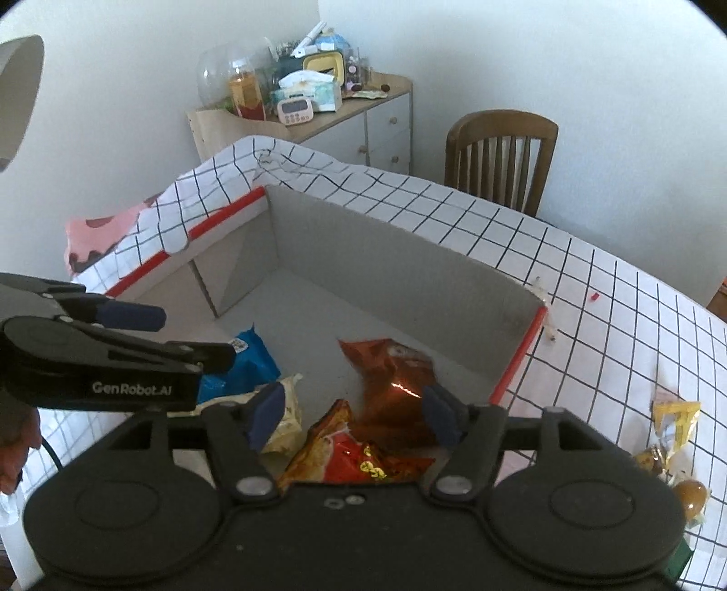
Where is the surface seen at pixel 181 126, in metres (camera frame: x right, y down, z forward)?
(-0.450, -0.469, 0.686)

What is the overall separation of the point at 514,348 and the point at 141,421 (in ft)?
0.769

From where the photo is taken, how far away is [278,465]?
22.4 cm

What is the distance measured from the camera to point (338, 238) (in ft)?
0.978

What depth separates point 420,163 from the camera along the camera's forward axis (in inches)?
44.72

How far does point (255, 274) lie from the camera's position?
359 millimetres

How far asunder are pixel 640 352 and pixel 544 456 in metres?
0.346

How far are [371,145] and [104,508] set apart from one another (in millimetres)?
972

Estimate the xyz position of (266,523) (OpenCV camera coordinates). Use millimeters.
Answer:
(-15, 35, 46)

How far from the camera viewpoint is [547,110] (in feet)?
2.467

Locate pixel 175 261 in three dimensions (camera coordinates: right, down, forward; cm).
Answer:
(-16.1, -4.3, 26.7)

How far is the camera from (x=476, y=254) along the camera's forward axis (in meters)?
0.387

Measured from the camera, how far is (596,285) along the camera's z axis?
344 mm

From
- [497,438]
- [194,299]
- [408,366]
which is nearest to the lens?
[497,438]

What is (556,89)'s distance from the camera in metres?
0.690

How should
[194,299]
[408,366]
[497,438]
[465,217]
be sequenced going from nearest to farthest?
[497,438] → [408,366] → [194,299] → [465,217]

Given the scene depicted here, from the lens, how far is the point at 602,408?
24.4cm

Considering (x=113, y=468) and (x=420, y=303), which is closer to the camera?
(x=113, y=468)

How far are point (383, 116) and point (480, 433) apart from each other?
972mm

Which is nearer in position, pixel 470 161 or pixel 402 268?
pixel 402 268

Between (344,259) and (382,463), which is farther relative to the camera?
(344,259)

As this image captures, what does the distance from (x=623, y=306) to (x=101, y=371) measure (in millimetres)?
471

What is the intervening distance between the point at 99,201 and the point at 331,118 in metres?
0.591
